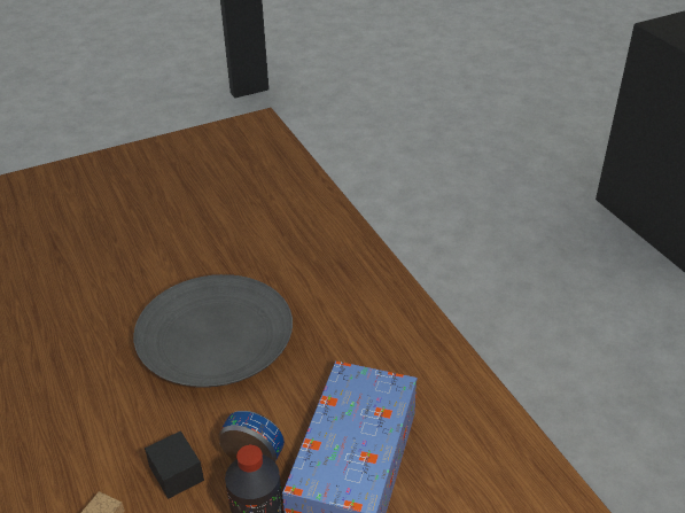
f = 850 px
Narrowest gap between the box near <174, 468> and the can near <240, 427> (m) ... 0.035
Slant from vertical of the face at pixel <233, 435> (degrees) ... 2
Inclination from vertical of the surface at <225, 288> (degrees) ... 65
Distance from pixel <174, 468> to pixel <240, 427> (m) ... 0.101
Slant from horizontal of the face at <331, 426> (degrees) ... 0
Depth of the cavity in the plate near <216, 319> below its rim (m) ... 0.024
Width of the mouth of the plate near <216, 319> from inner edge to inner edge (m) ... 0.244
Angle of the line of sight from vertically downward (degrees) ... 50
